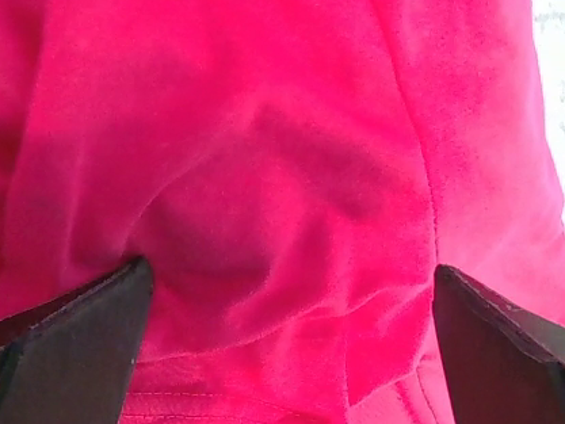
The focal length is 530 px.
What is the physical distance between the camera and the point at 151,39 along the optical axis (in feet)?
0.41

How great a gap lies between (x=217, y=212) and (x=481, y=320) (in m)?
0.07

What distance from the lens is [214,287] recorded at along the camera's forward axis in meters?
0.15

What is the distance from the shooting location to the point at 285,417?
0.578 feet

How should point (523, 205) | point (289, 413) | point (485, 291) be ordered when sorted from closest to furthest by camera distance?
point (485, 291) → point (289, 413) → point (523, 205)

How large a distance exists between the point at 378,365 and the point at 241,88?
0.11 metres

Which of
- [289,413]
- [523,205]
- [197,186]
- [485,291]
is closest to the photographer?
[485,291]

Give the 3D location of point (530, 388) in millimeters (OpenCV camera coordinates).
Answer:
(39, 28, 81)

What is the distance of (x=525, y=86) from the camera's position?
0.18m

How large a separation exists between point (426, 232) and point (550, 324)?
0.239 feet

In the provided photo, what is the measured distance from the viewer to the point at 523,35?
6.71 inches

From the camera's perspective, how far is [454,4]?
0.15m

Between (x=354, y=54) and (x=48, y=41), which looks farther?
(x=354, y=54)

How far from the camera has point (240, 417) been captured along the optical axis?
0.557ft

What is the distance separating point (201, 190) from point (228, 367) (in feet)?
0.19

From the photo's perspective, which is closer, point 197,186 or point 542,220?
point 197,186

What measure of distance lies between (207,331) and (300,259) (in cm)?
3.4

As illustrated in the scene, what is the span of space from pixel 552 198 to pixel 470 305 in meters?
0.13

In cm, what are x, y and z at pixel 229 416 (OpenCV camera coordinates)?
(-1.7, 6.4, 16.8)

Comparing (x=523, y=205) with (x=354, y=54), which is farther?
(x=523, y=205)

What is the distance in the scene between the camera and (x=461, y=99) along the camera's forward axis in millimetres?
165

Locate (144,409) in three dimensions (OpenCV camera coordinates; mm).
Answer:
(-40, 58, 156)

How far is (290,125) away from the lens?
0.15 metres
